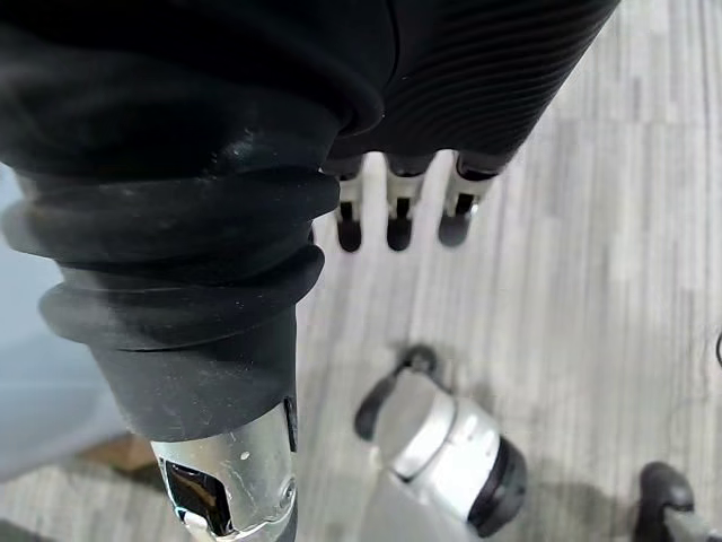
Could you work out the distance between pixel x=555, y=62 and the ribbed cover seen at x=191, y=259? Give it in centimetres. 8 cm.
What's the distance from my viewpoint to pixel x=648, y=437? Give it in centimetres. 55 cm.
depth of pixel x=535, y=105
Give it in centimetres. 8 cm.
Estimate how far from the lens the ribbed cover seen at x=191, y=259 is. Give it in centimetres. 6 cm.
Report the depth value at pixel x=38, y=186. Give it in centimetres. 5 cm.
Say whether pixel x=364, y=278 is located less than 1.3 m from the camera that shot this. Yes.
